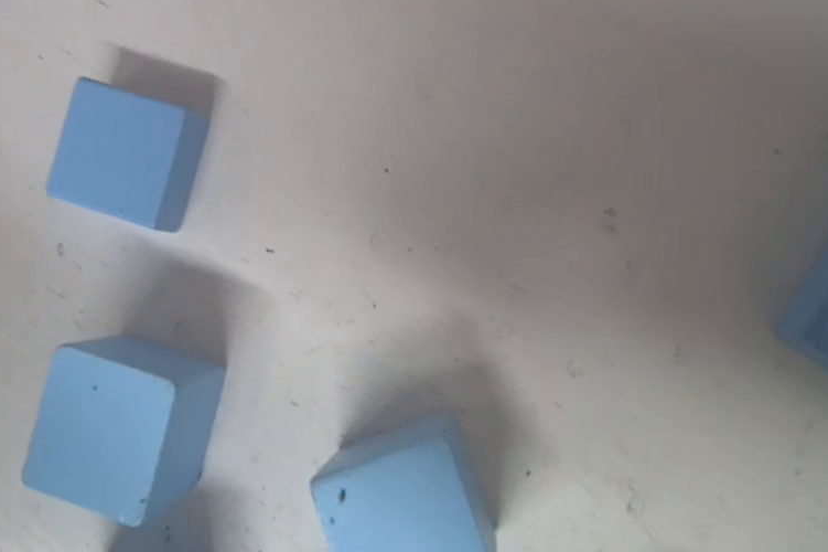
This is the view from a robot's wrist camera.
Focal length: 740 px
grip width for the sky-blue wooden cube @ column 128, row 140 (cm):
3.3
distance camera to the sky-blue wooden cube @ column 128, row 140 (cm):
17.9
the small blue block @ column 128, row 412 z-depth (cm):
15.9
